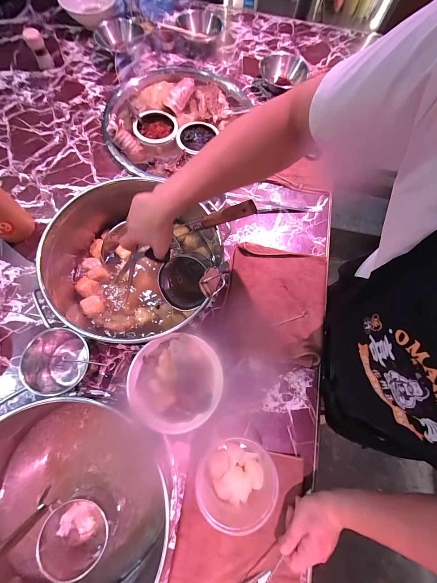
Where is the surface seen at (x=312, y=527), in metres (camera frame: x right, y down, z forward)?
(0.155, 0.390, 0.418)

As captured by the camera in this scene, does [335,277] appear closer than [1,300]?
No

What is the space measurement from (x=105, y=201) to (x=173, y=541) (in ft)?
2.316

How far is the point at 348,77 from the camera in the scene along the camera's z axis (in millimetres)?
247

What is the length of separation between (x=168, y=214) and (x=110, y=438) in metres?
0.477

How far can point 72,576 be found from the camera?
435mm

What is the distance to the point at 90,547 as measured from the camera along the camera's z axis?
0.486 metres

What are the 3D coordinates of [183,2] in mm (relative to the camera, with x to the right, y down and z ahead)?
(-125, -1039, 909)

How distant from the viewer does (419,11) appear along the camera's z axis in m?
0.206

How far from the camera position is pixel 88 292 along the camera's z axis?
60.2cm

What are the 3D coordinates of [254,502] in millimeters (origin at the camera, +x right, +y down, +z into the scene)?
(64, 373, 446)

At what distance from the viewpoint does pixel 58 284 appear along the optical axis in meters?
0.564

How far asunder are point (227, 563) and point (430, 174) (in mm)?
641

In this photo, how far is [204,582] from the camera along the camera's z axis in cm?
43.3

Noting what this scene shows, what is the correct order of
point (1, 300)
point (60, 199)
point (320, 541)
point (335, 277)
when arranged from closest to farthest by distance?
point (320, 541), point (1, 300), point (60, 199), point (335, 277)

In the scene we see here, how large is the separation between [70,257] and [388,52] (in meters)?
0.649

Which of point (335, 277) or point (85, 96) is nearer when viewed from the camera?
point (85, 96)

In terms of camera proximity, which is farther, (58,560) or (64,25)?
(64,25)

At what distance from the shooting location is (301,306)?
591mm

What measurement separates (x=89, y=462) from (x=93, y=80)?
1058mm

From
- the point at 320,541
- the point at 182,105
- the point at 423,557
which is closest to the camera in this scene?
the point at 423,557

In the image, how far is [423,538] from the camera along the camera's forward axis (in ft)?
1.049

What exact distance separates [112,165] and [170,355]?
55.5 cm
